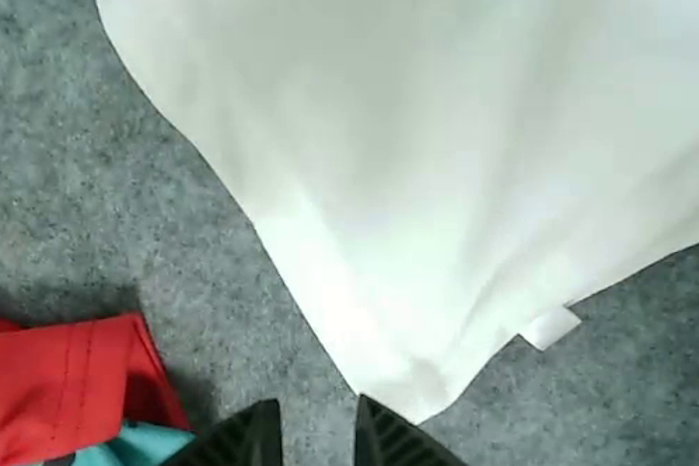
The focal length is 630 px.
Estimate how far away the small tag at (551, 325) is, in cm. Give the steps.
Physical span ≈ 1.5 cm
Edge pixels: (530, 342), (570, 311)
Apparent span = √((570 − 530)² + (342 − 311)²) = 51 px
Distance = focal length × physical span / apparent span = 630 × 1.5 / 51 = 18.5 cm
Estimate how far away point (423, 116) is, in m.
0.168
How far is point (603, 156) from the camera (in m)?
0.172
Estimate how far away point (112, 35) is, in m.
0.162
